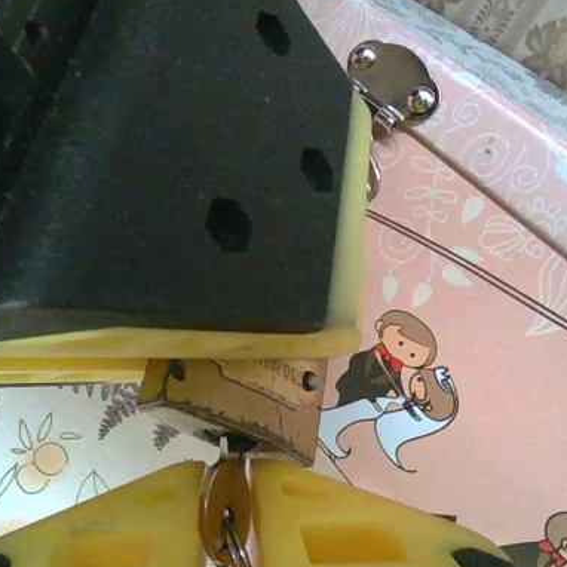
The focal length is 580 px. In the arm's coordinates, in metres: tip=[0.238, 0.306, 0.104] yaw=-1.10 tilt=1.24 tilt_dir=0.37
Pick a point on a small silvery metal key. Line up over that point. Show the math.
Small silvery metal key: pixel (224, 492)
Going straight down, the gripper lands at: (228, 490)
Offset right in the picture ≈ -0.003 m
Offset up in the picture ≈ -0.003 m
Picture right, in the arm's axes = (cos(yaw), sin(yaw)) = (cos(-1.10), sin(-1.10)) = (0.454, -0.891)
Picture up, in the arm's axes = (-sin(yaw), cos(yaw)) = (0.891, 0.454)
Move = offset right × picture right + offset up × picture up = -0.003 × (0.454, -0.891) + (-0.003) × (0.891, 0.454) = (-0.004, 0.001) m
New position = tip + move = (0.238, 0.306) + (-0.004, 0.001) = (0.234, 0.307) m
Length of the move = √((-0.004)² + 0.001²) = 0.004 m
Lined up to begin with (within 0.02 m)? 0.004 < 0.02, so yes
